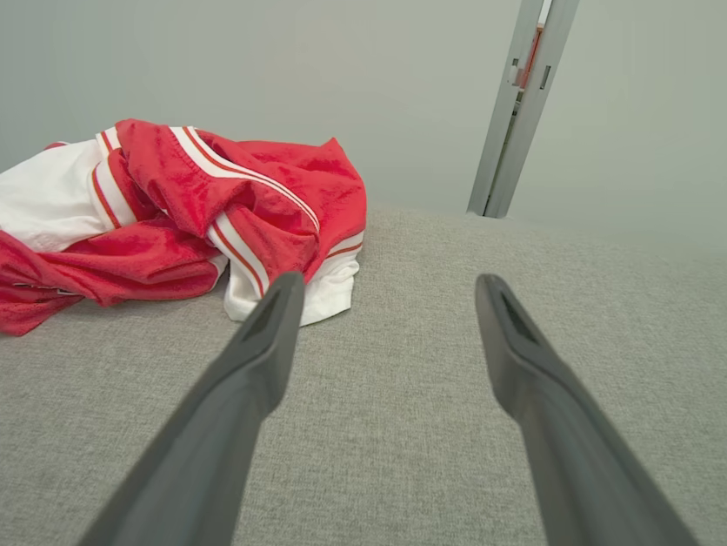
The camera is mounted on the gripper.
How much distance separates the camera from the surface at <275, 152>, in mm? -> 379 mm
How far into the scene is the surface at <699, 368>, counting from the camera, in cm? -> 27.7 cm
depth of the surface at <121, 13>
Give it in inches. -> 25.2 in
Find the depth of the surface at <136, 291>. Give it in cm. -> 26.1 cm
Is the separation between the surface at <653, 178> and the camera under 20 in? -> No
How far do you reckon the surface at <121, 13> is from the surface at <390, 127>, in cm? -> 45.0 cm
